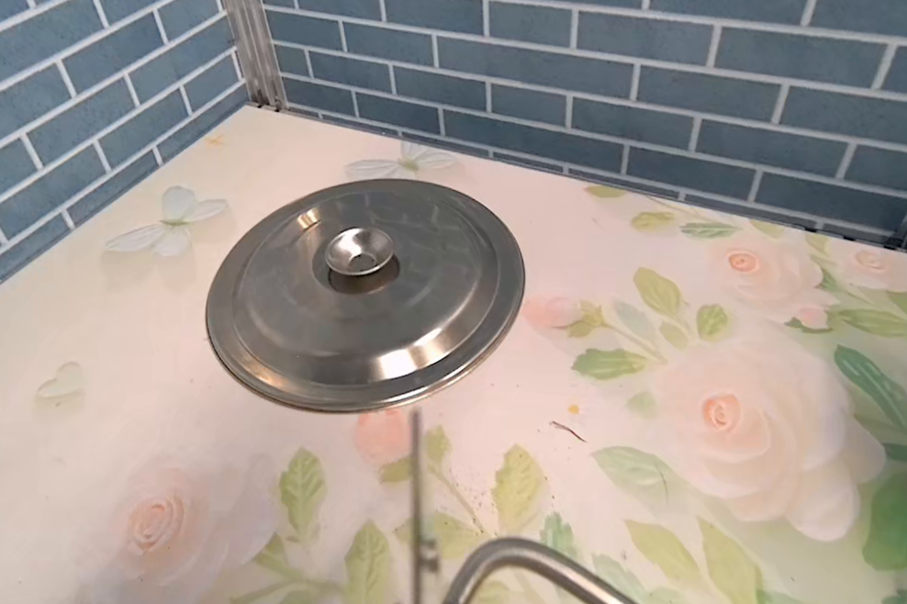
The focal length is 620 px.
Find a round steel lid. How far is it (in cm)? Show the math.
Pixel: (367, 289)
Opposite edges: (207, 325), (523, 265)
Apparent size = √((523 - 207)² + (325 - 265)²) = 322 px
Actual size ≈ 25.6 cm
Distance from the camera = focal length × actual size / apparent size = 620 × 25.6 / 322 = 49.3 cm
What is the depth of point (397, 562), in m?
0.353
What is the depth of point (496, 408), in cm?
41.8
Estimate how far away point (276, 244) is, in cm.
53.6
